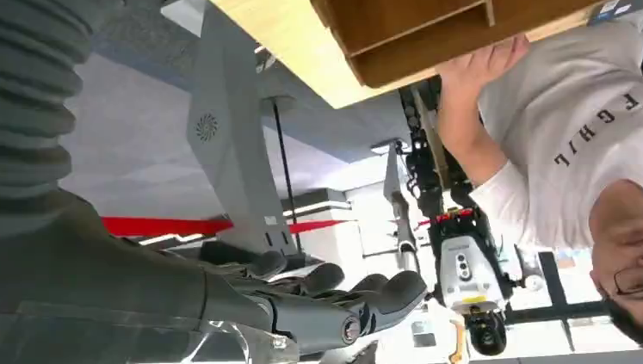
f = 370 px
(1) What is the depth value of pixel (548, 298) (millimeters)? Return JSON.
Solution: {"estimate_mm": 4451}
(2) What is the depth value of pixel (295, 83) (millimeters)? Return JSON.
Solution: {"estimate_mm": 2199}
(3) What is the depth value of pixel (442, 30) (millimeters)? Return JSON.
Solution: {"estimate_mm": 274}
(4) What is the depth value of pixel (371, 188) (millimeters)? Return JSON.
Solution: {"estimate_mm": 5774}
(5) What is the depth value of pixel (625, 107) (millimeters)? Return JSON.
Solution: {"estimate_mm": 767}
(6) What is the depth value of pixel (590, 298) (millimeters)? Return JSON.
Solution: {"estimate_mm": 4254}
